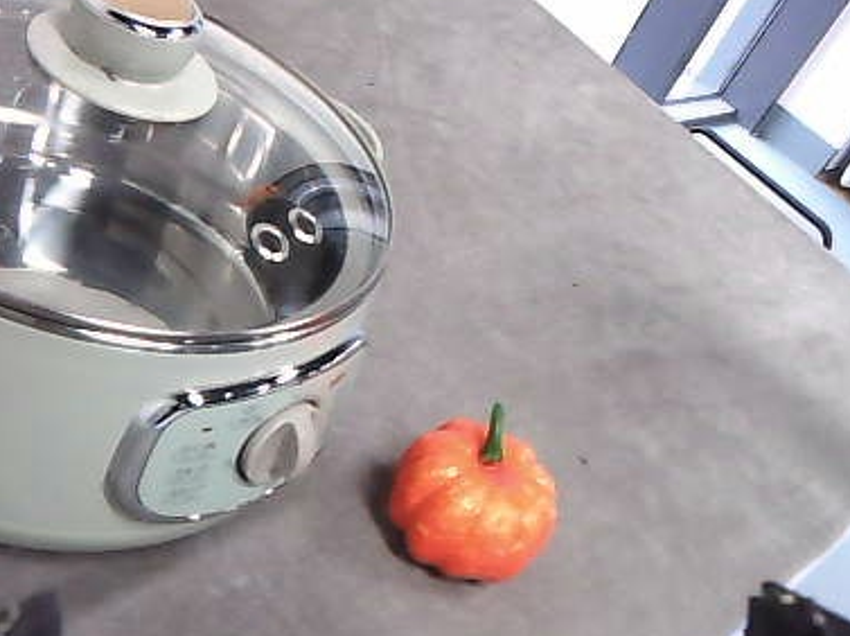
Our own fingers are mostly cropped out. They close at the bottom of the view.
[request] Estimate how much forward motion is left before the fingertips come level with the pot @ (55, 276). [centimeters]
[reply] 38.7cm.
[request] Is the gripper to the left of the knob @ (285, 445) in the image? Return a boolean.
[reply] False
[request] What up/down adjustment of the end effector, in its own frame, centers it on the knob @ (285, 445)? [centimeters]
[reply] 7.9cm down.
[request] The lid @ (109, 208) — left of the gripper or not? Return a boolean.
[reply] True
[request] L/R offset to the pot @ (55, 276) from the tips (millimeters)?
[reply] 176mm left.
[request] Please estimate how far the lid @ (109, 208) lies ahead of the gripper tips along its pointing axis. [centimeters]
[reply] 37.3cm.
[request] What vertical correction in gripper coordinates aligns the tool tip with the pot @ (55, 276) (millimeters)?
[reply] 43mm down.
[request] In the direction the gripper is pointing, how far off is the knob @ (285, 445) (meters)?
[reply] 0.253m.
